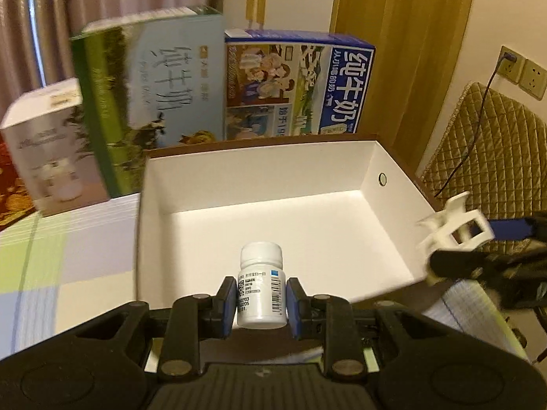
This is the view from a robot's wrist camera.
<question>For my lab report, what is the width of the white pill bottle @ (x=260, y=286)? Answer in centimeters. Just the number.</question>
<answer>2.3</answer>
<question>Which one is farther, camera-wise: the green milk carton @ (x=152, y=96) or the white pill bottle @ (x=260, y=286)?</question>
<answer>green milk carton</answer>
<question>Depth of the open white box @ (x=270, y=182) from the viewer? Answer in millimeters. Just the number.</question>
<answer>437</answer>
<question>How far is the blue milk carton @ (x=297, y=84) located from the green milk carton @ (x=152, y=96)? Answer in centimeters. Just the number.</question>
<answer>24.5</answer>
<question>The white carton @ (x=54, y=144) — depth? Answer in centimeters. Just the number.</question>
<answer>33.3</answer>
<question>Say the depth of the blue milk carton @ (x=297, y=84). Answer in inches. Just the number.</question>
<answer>18.4</answer>
